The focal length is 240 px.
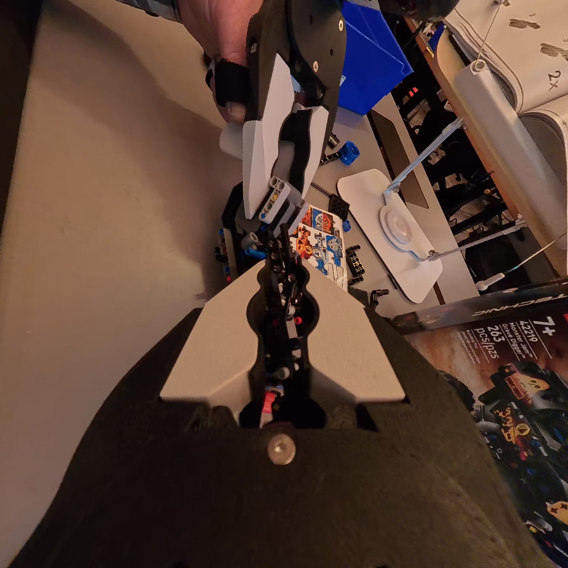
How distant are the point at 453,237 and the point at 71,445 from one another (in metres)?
0.661

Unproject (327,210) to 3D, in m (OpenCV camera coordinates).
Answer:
(0.059, -0.101, 0.328)

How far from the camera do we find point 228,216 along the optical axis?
0.645 feet

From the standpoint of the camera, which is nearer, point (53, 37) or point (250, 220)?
point (250, 220)

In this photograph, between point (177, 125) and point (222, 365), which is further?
point (177, 125)

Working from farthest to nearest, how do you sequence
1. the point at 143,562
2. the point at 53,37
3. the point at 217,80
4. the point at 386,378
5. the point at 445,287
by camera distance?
1. the point at 445,287
2. the point at 53,37
3. the point at 217,80
4. the point at 386,378
5. the point at 143,562

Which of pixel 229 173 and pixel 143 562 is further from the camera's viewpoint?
pixel 229 173

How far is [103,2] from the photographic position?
251mm

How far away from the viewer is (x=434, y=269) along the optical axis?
1.373 feet

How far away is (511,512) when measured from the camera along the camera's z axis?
0.044 m

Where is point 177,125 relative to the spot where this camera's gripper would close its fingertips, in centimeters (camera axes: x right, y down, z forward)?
(-11.0, -14.7, 9.2)

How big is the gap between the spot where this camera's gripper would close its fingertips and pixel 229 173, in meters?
0.161

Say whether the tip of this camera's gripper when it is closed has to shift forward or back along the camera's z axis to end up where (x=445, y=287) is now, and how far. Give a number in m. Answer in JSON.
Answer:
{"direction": "forward", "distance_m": 0.275}

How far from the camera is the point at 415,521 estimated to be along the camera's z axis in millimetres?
41

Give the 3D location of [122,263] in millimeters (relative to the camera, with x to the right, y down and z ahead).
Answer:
(-119, -15, 175)

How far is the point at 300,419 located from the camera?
0.176 m

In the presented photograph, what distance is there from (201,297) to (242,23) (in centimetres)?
19.3

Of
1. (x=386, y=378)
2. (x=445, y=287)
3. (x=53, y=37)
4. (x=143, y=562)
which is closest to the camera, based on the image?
(x=143, y=562)

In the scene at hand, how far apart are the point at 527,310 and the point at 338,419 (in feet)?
0.668

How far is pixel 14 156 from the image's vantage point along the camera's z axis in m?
0.163

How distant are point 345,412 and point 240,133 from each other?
0.649ft

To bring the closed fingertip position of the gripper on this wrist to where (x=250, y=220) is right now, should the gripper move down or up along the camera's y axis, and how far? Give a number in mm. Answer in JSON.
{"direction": "up", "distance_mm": 34}

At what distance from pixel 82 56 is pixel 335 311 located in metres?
0.322

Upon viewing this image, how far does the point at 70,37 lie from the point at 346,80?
0.381 meters

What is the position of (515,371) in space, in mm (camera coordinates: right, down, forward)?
(182, 69, 188)

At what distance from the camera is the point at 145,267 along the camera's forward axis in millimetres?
183

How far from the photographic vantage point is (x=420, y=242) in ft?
1.387
